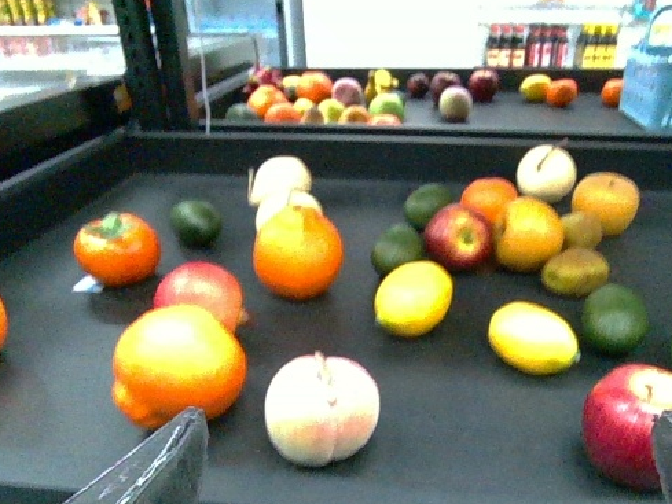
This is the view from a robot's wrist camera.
Judging by the image, how wide do you think the bright yellow elongated lemon is?
(A) 3in
(B) 13in
(C) 7in
(A)
Does a 2.9in opening suffice to grasp the dark green round fruit across its width?
(A) No
(B) Yes
(B)
how far is it the dark green round fruit @ (x=614, y=317) to the bright yellow elongated lemon @ (x=533, y=338)
(A) 1in
(B) 2in
(C) 3in
(D) 5in
(C)
How far is the dark green round fruit from where the picture was taken?
(A) 40in
(B) 80in
(C) 20in
(D) 10in
(C)
